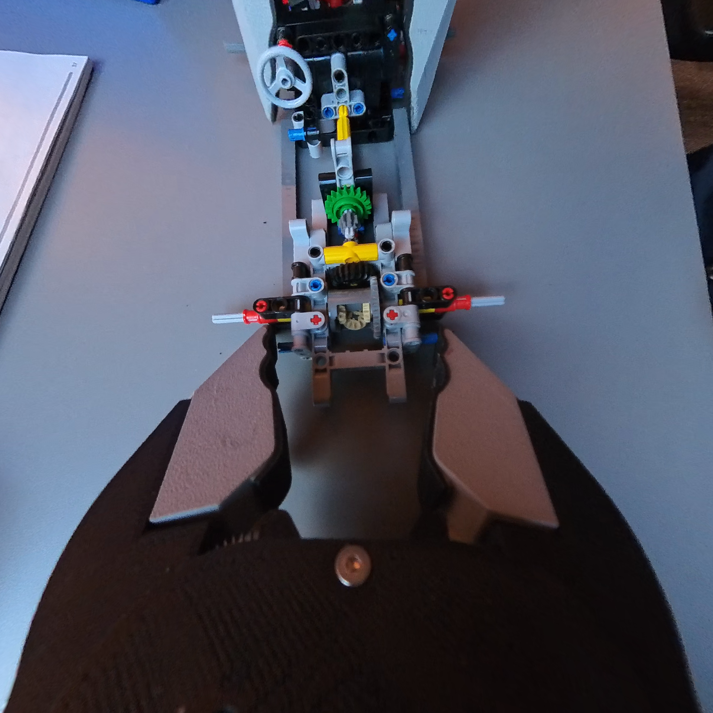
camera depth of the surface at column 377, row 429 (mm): 142
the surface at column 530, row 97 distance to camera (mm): 186
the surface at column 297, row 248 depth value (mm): 146
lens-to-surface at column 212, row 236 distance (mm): 164
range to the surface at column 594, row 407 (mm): 145
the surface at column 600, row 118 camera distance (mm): 182
